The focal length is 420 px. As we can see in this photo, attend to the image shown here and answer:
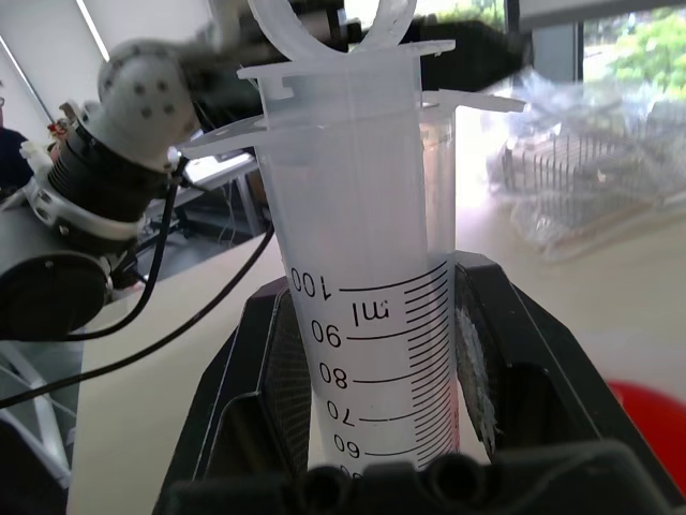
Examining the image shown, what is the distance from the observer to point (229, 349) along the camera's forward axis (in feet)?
0.235

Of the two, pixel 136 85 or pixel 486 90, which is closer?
pixel 486 90

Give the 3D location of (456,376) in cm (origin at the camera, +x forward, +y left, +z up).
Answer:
(9.8, -2.8, -2.7)

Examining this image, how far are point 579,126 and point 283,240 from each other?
0.513 meters

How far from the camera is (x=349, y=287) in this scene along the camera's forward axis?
0.077 metres

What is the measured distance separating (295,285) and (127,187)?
0.205m

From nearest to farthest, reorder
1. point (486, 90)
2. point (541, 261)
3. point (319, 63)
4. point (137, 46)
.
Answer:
point (319, 63)
point (486, 90)
point (137, 46)
point (541, 261)

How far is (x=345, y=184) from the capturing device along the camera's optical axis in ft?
0.235

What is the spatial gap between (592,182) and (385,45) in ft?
1.421

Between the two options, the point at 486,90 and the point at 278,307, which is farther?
the point at 486,90

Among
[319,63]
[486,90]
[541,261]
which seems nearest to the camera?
[319,63]

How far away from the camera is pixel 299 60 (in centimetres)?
6.8

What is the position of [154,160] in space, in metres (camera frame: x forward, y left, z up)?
(0.244, 0.105, 0.056)

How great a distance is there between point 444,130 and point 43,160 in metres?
0.258

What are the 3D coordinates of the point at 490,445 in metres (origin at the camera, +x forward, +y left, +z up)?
(0.070, -0.026, -0.031)

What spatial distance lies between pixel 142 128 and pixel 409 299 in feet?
0.662

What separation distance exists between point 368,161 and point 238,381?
41 mm

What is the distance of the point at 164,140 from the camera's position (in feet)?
0.769

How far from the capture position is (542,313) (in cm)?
6.9

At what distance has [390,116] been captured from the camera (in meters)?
0.069

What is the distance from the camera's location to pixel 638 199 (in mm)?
422

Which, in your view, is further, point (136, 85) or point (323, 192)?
point (136, 85)

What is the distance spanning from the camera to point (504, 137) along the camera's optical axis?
0.521 meters
